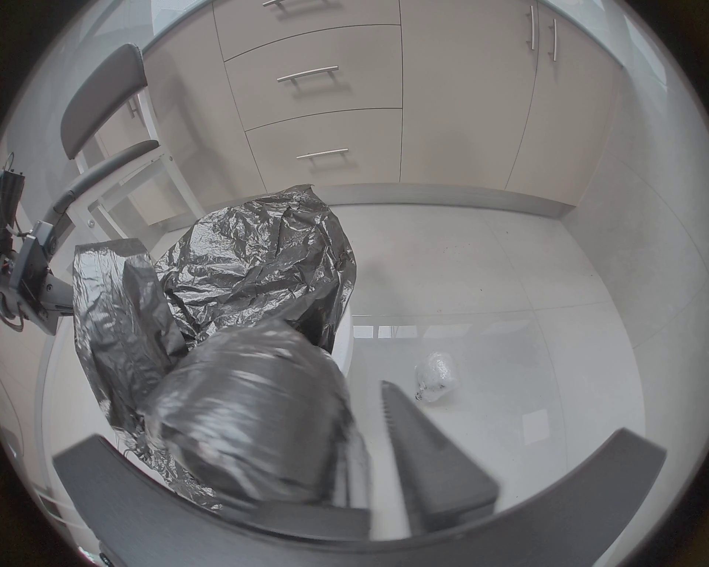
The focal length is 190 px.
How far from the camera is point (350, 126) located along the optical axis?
0.426m

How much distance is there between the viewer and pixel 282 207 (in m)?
0.173

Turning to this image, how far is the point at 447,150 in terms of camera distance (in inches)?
17.72

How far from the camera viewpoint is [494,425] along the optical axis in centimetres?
25.4

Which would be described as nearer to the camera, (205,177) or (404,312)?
(404,312)

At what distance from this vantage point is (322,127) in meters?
0.429

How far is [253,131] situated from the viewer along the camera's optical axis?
425 millimetres

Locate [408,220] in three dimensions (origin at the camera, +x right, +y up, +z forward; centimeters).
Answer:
(18.3, 21.2, 61.1)

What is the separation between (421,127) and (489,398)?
65.9cm

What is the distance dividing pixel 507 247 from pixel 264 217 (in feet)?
2.216

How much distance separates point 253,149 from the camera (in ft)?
1.549

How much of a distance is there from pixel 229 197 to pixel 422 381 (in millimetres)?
834

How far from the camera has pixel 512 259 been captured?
480 mm

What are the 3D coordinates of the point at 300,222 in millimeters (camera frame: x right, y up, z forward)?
(-49, 56, 167)

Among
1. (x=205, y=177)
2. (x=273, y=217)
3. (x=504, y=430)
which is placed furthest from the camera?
(x=205, y=177)

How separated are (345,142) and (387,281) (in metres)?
0.406

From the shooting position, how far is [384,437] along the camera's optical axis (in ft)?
0.897

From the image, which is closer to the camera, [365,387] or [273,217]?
[273,217]

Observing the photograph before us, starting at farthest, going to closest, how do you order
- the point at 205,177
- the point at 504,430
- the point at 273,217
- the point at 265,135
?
the point at 205,177 → the point at 265,135 → the point at 504,430 → the point at 273,217

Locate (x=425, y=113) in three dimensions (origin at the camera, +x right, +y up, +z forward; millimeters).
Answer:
(185, 444, 377)

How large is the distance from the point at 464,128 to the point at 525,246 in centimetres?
42.7

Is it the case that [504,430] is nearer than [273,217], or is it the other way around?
[273,217]

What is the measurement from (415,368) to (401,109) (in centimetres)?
61.4
